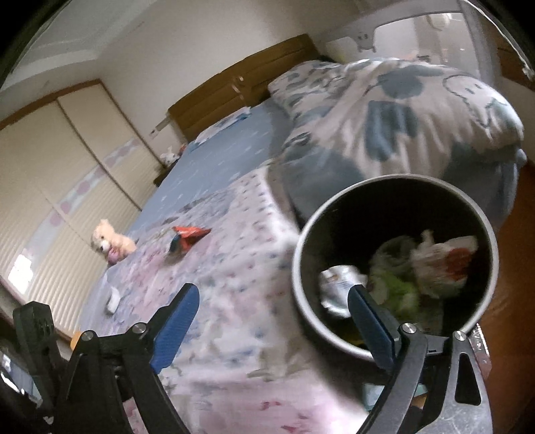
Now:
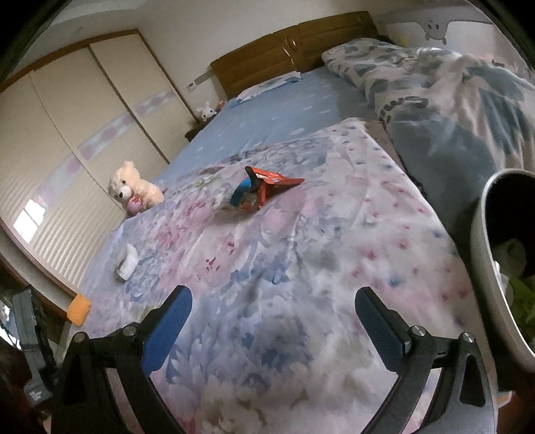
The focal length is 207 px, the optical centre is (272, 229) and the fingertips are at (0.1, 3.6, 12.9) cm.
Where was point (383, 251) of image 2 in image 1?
[238, 271]
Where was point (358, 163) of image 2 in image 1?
[245, 210]
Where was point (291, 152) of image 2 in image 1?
[211, 206]
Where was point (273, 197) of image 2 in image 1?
[195, 243]
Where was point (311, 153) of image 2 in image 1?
[221, 205]
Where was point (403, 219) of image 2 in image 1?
[254, 249]
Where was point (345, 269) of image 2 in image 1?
[219, 285]
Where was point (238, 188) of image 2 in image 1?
[173, 240]
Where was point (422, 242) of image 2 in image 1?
[263, 262]
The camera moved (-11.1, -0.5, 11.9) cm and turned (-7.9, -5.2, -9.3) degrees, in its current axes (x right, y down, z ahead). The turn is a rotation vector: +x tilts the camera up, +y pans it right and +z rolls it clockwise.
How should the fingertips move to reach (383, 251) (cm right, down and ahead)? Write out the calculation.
In image 1: (238, 271)
Lens distortion: too large to triangulate
Depth ~ 14.5 cm
Right of the camera ~ 8.7 cm
Down from the camera ~ 1.8 cm
From the fingertips = (right, down, depth) - fingertips = (8.7, 1.8, 14.5) - (0.1, 3.6, 12.9) = (8.6, -1.8, 1.6) cm
Between the fingers? no
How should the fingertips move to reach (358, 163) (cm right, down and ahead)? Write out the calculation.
In image 1: (245, 210)
Lens distortion: too large to triangulate
Depth ~ 23.0 cm
Right of the camera ~ 10.7 cm
Down from the camera ~ -8.1 cm
From the fingertips = (right, down, depth) - fingertips = (10.7, -8.1, 23.0) - (0.1, 3.6, 12.9) = (10.6, -11.7, 10.1) cm
Between the fingers? no
